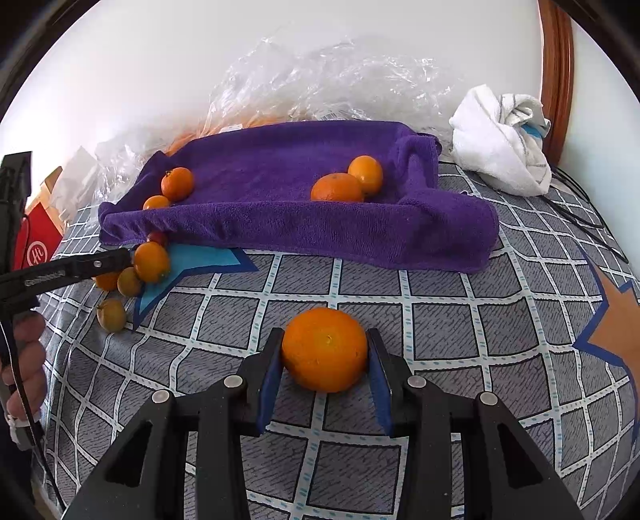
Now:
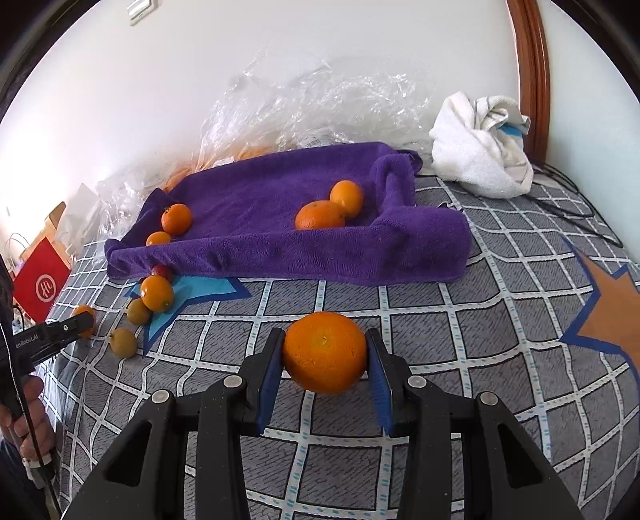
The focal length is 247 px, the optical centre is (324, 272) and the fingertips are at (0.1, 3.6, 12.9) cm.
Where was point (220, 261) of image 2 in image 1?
[224, 229]
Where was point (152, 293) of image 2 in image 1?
[146, 262]
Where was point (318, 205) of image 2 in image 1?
[338, 177]
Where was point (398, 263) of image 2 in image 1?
[421, 247]
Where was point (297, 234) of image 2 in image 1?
[315, 205]
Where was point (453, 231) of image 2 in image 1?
[481, 219]
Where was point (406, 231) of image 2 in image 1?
[435, 214]
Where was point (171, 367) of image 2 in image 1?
[164, 345]
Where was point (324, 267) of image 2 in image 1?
[341, 244]
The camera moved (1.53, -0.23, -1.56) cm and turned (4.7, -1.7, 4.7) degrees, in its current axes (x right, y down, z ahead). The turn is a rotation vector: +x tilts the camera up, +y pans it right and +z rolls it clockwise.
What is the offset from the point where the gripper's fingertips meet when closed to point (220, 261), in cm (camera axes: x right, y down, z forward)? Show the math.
In image 1: (224, 229)
Lens distortion: too large to triangulate
Depth by eye ≈ 19.2 cm
Right of the camera ≈ -8.7 cm
Down from the camera ≈ -1.0 cm
Offset = (right, down, depth) - fingertips = (-8.7, -1.0, 19.2) - (0.1, 3.6, 12.9) = (-8.8, -4.6, 6.3) cm
If I closed now, would that point be between the fingertips? no
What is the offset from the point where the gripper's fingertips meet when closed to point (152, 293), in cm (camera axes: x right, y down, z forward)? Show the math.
In image 1: (146, 262)
Lens distortion: too large to triangulate
Depth by eye ≈ 17.5 cm
Right of the camera ≈ -14.9 cm
Down from the camera ≈ 1.8 cm
Offset = (right, down, depth) - fingertips = (-14.9, 1.8, 17.5) - (0.1, 3.6, 12.9) = (-15.0, -1.8, 4.6) cm
If I closed now, would that point be between the fingertips? no
